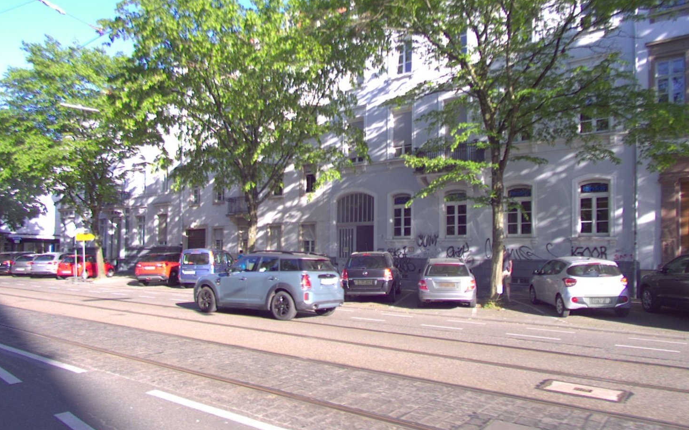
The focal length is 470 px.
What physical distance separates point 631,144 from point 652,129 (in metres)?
0.93

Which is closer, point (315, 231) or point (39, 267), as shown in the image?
point (315, 231)

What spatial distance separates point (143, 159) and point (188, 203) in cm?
651

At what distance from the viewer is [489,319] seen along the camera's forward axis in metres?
12.1

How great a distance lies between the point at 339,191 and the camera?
23774 millimetres

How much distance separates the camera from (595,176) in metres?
16.7

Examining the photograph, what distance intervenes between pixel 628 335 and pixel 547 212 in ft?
27.4

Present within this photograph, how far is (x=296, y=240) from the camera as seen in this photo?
82.9 ft

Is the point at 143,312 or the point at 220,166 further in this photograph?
the point at 220,166

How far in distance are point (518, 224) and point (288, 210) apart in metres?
12.4

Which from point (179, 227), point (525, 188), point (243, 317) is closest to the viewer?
point (243, 317)

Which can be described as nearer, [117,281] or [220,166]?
[220,166]

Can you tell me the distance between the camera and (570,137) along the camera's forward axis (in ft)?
56.3

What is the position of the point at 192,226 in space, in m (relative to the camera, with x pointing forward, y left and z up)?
(31.04, 9.93, -0.72)

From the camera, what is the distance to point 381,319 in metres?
12.1

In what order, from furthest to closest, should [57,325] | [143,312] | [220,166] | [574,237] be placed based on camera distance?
1. [220,166]
2. [574,237]
3. [143,312]
4. [57,325]

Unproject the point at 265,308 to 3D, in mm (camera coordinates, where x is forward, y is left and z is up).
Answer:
(11184, 1885, -2179)

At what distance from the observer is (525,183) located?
59.7 feet

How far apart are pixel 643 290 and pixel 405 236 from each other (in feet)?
34.2

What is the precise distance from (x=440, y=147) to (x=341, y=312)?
40.2 feet

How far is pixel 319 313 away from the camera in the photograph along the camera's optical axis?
33.3ft

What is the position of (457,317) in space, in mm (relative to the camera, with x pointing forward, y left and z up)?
(12458, -3013, -2670)

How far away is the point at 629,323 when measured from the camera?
11.0 meters
